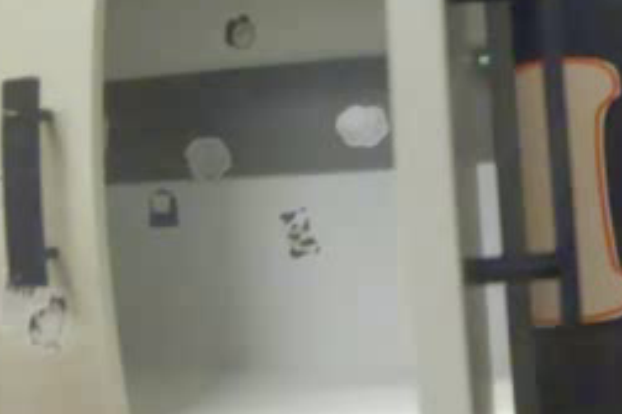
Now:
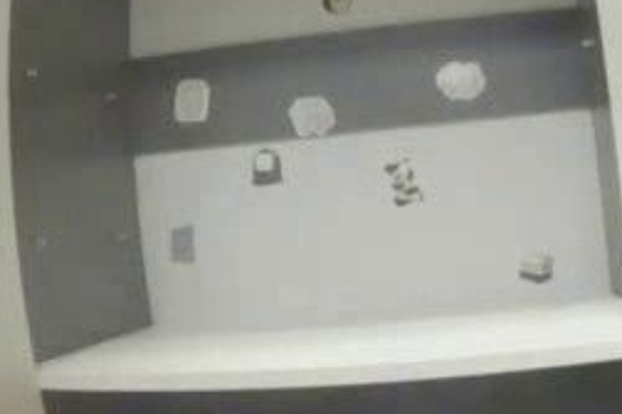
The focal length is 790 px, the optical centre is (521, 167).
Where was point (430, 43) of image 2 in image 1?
[333, 83]
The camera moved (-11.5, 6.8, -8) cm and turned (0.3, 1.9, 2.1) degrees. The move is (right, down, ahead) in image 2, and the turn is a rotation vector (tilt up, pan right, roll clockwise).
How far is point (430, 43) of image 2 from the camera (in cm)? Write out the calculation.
Same point in image 1: (333, 83)
Lens distortion: too large to triangulate
Depth by eye ≈ 84.3 cm
